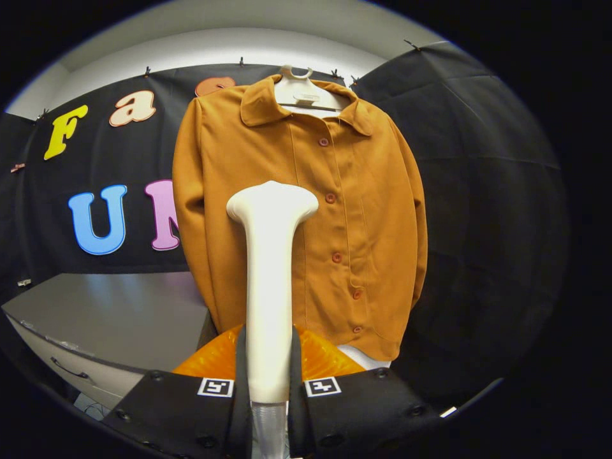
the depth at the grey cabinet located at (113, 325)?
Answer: about 15.6 centimetres
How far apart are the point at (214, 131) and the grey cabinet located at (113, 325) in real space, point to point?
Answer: about 35.4 centimetres
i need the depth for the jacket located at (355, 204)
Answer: about 31.3 centimetres
